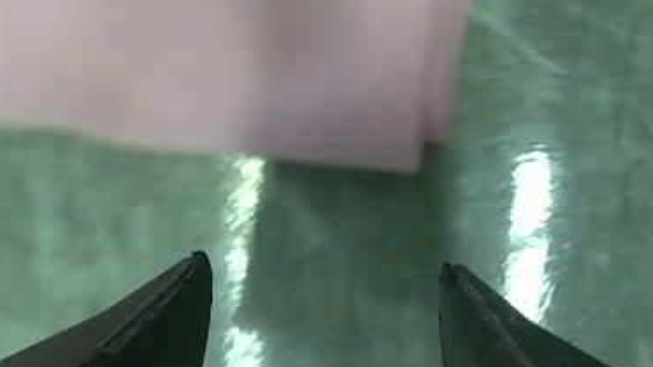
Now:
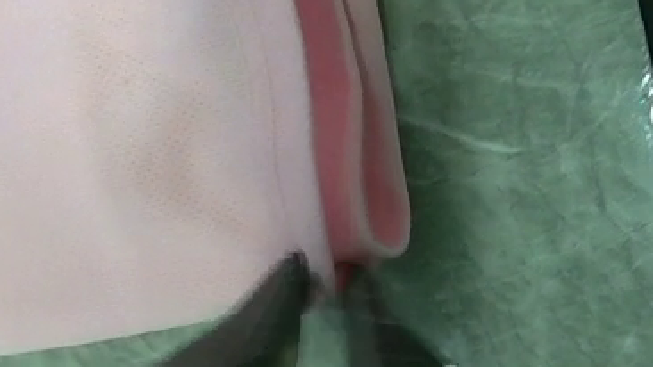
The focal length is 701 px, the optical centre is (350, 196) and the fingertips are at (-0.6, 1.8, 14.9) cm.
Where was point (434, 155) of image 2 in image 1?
[498, 56]
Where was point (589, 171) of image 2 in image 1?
[616, 107]
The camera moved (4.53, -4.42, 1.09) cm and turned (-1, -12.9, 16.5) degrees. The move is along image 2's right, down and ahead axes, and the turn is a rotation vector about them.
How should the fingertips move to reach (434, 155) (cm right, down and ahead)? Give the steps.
Same point in image 1: (498, 56)
Lens distortion: small
With the camera's turn undone = (498, 56) rotated by (1, 12.9, -16.5) degrees = (620, -30)
Disparity in x = 620 - 434 = 186 px
Pixels from centre = 620 - 350 = 270 px
Depth = (focal length * move right - pixels from centre * move ahead) / disparity = (701 * 4.53 - 270 * 1.09) / 186 = (3175.53 - 294.3) / 186 = 2881.23 / 186 = 15.5 cm
Right of the camera = (x - centre x) * depth / focal length = (434 - 350) * 15.5 / 701 = 1.9 cm
Down from the camera = (y - centre y) * depth / focal length = (155 - 196) * 15.5 / 701 = -0.9 cm
Offset = (right, down, depth) - fingertips = (1.9, -0.9, 15.5) - (-0.6, 1.8, 14.9) = (2.5, -2.7, 0.6) cm
Between the fingers? no
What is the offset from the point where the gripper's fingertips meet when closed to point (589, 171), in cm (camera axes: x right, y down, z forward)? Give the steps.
Same point in image 1: (616, 107)
Lens distortion: small
With the camera's turn undone = (616, 107) rotated by (1, 12.9, -16.5) degrees = (771, -22)
Disparity in y = -22 - 171 = -193 px
Pixels from centre = -22 - 196 = -218 px
Depth = (focal length * move down - pixels from centre * move ahead) / disparity = (701 * (-4.42) - (-218) * 1.09) / (-193) = (-3098.42 - (-237.62)) / (-193) = -2860.8 / (-193) = 14.8 cm
Right of the camera = (x - centre x) * depth / focal length = (589 - 350) * 14.8 / 701 = 5.0 cm
Down from the camera = (y - centre y) * depth / focal length = (171 - 196) * 14.8 / 701 = -0.5 cm
Offset = (right, down, depth) - fingertips = (5.0, -0.5, 14.8) - (-0.6, 1.8, 14.9) = (5.6, -2.3, -0.1) cm
Between the fingers? no
